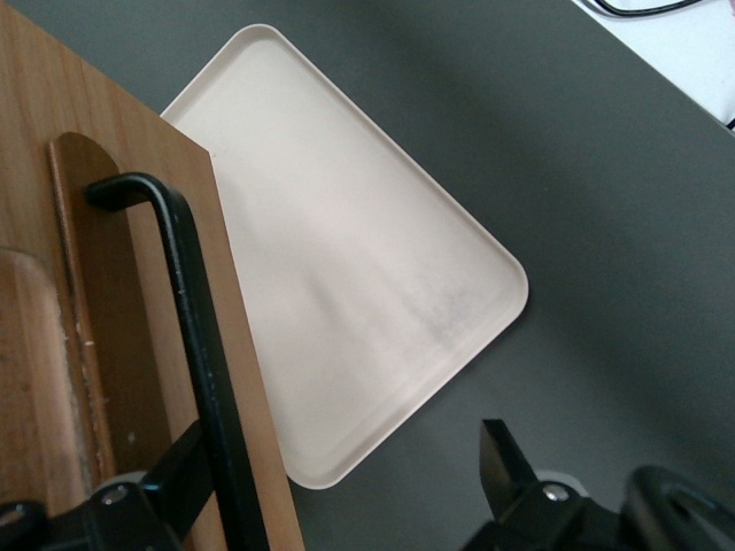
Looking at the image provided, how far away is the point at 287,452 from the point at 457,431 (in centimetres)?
15.4

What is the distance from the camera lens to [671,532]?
0.082 metres

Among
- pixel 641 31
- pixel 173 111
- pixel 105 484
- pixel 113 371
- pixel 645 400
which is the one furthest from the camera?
pixel 173 111

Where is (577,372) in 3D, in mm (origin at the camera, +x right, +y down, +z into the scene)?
(165, 78, 356)

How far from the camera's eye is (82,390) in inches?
4.95

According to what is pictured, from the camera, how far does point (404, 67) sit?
408 millimetres

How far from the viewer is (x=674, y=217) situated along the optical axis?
0.350 metres

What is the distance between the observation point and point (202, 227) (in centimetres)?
22.4

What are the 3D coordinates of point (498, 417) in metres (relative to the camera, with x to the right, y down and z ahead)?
(0.104, 0.117, 0.366)

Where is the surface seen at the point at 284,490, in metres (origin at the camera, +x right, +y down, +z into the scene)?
(-0.043, 0.104, 0.213)

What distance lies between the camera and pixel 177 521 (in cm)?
11.2

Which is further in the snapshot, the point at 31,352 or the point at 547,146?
the point at 547,146

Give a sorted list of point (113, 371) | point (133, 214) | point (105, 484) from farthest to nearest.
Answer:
point (133, 214) → point (113, 371) → point (105, 484)

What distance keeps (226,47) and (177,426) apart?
1.339ft

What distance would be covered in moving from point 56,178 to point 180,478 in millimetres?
101

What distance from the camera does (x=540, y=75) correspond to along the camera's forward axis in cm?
38.1

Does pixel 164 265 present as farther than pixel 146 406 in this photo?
Yes

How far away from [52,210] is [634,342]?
381 millimetres

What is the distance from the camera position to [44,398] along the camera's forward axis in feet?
0.386

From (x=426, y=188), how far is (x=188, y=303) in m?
0.296

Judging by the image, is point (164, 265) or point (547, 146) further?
point (547, 146)

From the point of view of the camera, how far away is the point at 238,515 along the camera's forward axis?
0.121 metres

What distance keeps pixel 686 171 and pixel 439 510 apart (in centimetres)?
34.2
